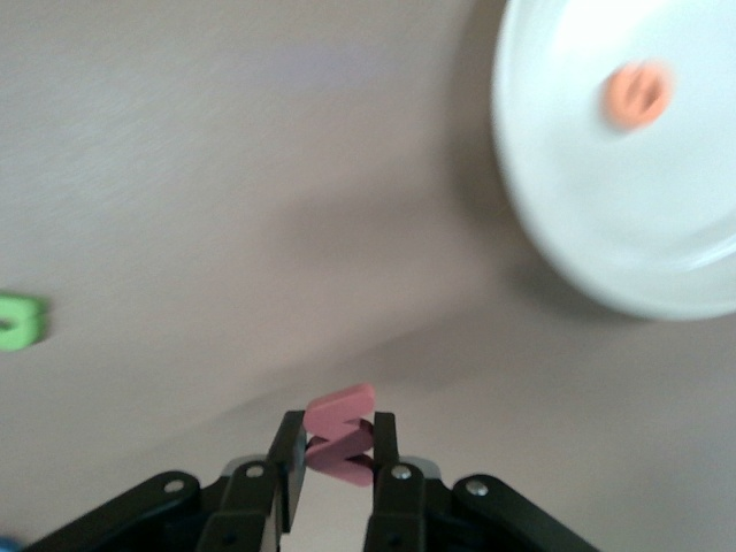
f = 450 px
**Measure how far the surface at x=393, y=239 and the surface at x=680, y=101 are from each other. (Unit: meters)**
0.143 m

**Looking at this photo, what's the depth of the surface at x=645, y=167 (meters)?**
0.204 m

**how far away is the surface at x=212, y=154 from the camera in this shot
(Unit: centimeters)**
18.7 cm

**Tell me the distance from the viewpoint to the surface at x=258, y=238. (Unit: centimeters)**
19.7 cm

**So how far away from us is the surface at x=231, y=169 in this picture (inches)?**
7.4 in

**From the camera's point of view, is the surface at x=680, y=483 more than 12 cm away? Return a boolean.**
True

